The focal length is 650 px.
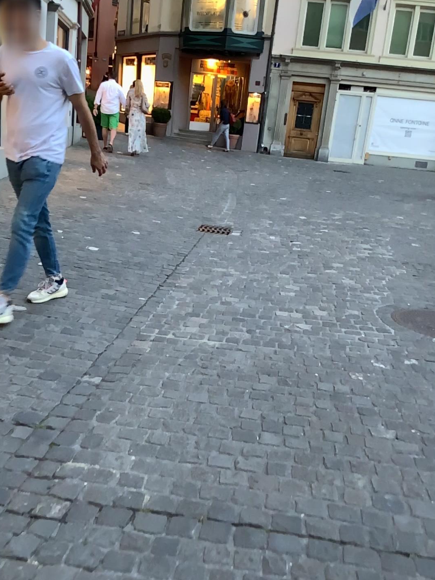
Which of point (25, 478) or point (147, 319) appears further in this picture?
point (147, 319)

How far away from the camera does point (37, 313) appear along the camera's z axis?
372cm

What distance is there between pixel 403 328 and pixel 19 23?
112 inches

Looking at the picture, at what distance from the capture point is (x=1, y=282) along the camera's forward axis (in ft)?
11.7

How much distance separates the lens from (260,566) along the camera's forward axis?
183 centimetres

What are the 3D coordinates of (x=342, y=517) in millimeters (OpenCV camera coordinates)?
(401, 730, 2098)

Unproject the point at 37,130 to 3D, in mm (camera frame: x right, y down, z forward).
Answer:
(-958, -850, 3410)

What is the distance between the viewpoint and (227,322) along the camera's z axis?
3.95 m

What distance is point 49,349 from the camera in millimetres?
3237

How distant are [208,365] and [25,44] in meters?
1.91

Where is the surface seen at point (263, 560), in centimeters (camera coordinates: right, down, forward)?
(13, 77, 186)

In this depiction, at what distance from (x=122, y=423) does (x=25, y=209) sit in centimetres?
144

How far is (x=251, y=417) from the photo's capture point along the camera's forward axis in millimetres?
2750

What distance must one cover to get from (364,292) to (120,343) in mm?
2144

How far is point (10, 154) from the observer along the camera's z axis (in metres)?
3.45

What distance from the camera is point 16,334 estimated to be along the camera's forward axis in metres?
3.36

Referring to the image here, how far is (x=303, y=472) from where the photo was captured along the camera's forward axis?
2.35 meters

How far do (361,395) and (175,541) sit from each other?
56.2 inches

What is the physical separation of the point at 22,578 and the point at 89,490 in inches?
17.3
